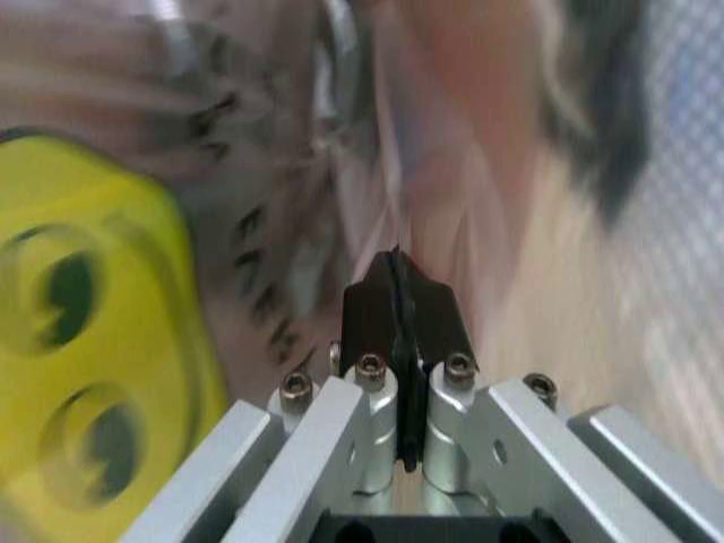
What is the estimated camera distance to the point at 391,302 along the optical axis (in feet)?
0.370

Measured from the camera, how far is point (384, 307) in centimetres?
11.2

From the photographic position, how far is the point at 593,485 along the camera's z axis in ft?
0.192

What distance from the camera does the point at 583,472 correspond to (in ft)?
0.198

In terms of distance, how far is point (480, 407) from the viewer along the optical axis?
80 mm

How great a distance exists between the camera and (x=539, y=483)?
0.214ft

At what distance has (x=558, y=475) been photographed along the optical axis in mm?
60

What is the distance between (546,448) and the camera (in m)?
0.063

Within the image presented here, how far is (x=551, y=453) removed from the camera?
6.2 centimetres
